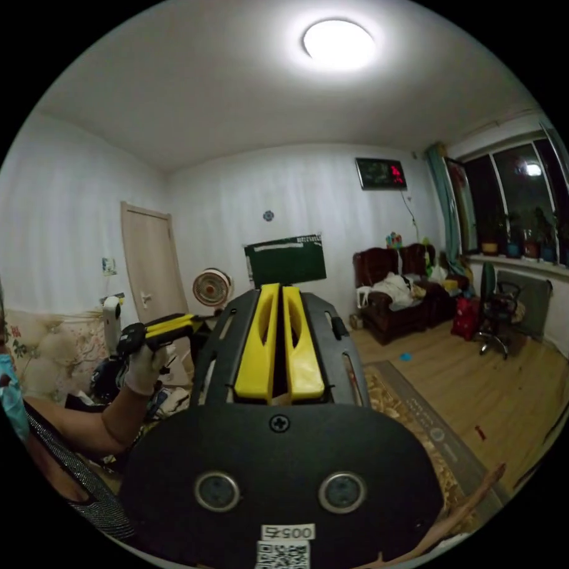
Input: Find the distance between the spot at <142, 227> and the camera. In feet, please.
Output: 6.4 ft
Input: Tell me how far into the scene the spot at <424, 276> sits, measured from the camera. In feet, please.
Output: 7.4 ft
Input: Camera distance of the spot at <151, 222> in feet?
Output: 6.9 ft
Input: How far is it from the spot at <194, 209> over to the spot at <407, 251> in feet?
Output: 11.9 ft
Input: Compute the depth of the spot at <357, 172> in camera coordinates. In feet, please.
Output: 7.9 ft
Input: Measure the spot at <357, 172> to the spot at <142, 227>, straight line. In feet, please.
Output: 11.2 ft
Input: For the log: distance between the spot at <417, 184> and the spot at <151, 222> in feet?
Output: 15.0 ft
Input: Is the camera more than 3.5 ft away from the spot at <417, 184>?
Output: yep
